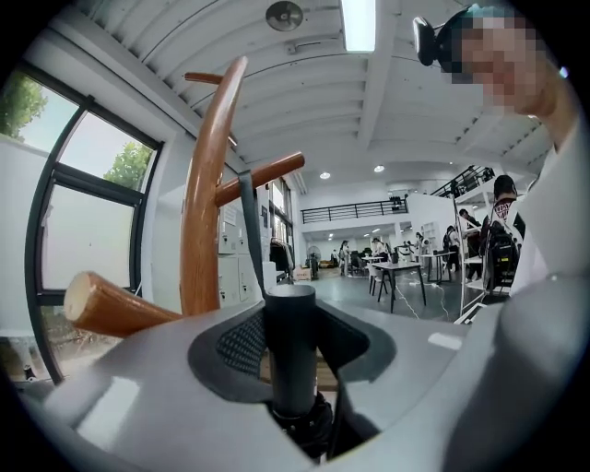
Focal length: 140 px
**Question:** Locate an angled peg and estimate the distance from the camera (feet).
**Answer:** x=267, y=173, 0.4ft

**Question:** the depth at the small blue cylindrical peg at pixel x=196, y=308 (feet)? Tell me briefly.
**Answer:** I can't see the small blue cylindrical peg here.

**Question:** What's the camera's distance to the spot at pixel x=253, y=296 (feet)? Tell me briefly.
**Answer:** Maybe 4.9ft.

